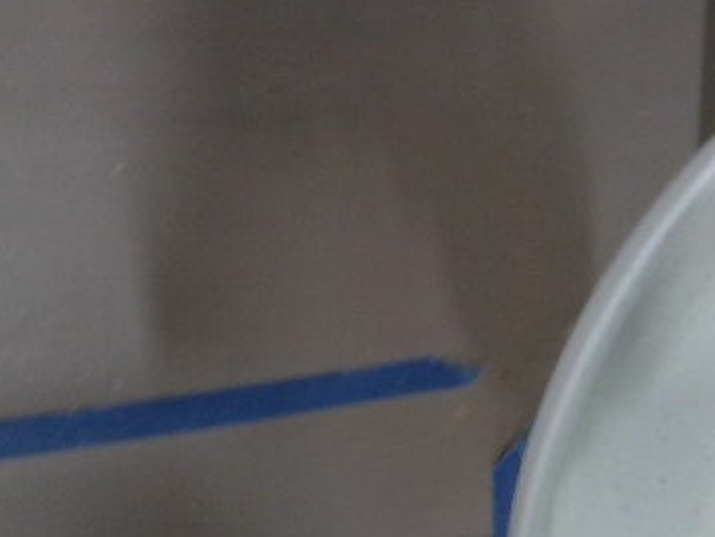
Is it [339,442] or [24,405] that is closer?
[24,405]

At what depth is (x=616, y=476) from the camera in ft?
0.580

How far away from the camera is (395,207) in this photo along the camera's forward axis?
254 mm

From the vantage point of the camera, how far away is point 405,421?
265 millimetres

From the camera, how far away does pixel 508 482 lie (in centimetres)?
27.6

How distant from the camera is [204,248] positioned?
243mm

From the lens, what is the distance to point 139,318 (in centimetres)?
24.2

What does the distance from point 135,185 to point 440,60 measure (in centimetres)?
8.6

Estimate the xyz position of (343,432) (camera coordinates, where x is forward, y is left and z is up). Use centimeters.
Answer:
(26.1, 0.4, -4.6)

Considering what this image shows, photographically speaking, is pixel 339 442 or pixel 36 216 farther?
pixel 339 442

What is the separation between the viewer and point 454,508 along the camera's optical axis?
274 mm

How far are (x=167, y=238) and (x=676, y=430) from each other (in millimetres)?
133

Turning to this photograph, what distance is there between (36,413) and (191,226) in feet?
0.200

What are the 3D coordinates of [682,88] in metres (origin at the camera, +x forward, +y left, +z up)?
(0.268, -0.095, 0.053)

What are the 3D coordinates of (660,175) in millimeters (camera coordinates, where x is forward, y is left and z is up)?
(271, -90, 28)

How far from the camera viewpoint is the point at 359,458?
0.264m

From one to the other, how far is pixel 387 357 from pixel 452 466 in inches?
1.59

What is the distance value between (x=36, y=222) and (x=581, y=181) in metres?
0.147

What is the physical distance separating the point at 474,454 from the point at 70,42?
0.156 metres

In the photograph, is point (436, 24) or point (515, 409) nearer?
point (436, 24)

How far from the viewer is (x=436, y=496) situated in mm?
271
